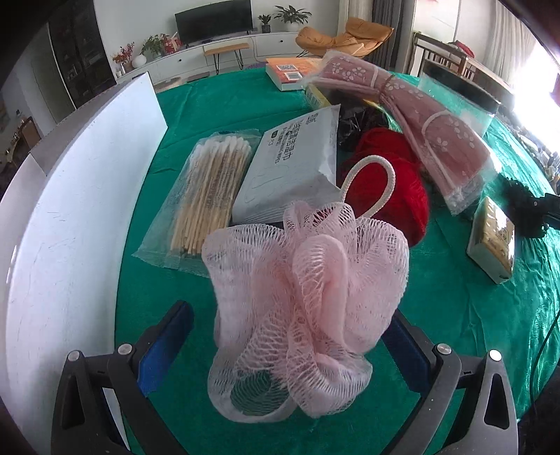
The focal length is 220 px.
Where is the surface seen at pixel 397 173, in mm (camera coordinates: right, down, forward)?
(69, -40, 113)

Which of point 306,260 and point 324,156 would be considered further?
point 324,156

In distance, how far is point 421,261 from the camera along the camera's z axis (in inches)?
5.64

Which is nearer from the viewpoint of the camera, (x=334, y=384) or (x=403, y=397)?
(x=334, y=384)

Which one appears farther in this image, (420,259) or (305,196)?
(420,259)

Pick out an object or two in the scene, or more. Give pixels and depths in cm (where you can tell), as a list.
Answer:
- pink bagged towel (431,129): 12.3 cm
- grey wipes pack (294,164): 13.5 cm
- white box wall (69,217)
- red yarn ball (411,195): 10.8 cm
- tissue pack (494,241)
- pink mesh bath puff (308,300)

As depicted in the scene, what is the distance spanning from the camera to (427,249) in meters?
0.148

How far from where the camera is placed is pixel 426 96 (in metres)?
0.116

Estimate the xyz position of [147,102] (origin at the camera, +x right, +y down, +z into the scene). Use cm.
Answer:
(-16.9, -17.1, 18.7)

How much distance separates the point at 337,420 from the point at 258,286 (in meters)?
0.100

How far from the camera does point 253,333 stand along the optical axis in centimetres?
7.9

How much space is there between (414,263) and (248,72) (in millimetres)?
467

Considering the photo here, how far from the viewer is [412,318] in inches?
4.84

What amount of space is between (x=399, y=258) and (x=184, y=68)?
2851 millimetres

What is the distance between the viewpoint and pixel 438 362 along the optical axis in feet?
0.184

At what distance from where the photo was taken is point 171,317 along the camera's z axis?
0.088m

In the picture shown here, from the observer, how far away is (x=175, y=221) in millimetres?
154

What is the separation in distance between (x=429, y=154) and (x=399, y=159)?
45 millimetres
